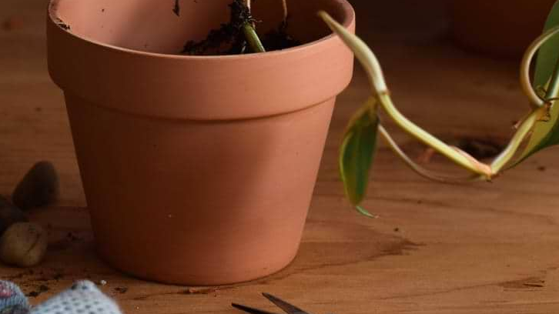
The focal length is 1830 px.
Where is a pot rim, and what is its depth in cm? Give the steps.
Location: (197, 59)
Opposite edges: (47, 17), (352, 24)
Size in the image = sqrt((352 - 47)**2 + (24 - 17)**2) = 305 px
Real size ~ 12.0 cm
Distance from the camera = focal length * real size / size in the image = 1830 * 12.0 / 305 = 72.0 cm
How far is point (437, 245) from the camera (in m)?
0.767
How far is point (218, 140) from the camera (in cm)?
69.4
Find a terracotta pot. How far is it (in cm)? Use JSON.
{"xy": [195, 125], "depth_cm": 69.0}
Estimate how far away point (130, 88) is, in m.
0.683
